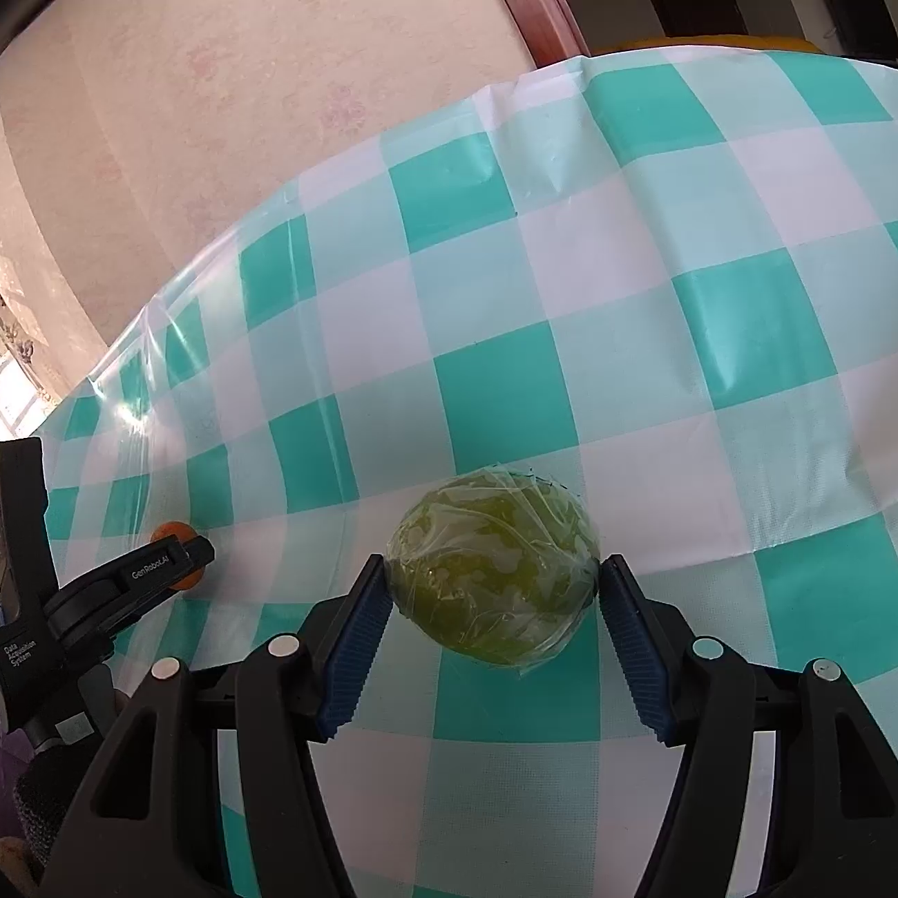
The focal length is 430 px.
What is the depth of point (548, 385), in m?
0.175
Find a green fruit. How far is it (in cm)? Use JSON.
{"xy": [491, 559], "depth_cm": 9.6}
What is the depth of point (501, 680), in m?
0.130
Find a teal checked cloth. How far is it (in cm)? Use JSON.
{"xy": [736, 294], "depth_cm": 14.1}
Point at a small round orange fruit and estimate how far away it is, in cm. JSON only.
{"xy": [188, 535], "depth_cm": 22.1}
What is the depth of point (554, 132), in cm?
16.0
